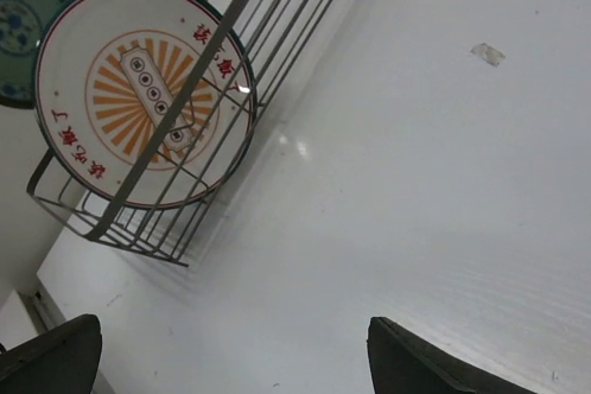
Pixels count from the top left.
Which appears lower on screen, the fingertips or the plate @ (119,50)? the fingertips
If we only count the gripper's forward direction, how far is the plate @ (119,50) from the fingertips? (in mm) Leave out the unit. 324
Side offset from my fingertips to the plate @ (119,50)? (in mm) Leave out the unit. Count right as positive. -111
